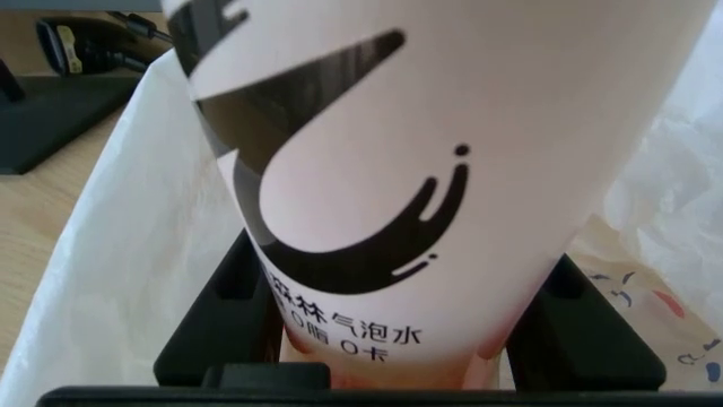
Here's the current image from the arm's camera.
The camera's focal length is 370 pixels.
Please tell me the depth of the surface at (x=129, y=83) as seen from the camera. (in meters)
The surface at (x=129, y=83) sits about 0.418m away.
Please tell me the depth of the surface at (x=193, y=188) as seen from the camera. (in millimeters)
Roughly 146mm from the viewpoint.
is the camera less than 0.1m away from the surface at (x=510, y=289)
Yes
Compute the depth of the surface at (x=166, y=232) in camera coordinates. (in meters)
Estimated at 0.139m.
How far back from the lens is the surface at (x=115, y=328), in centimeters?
12.1cm or so.
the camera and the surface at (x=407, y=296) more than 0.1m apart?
No
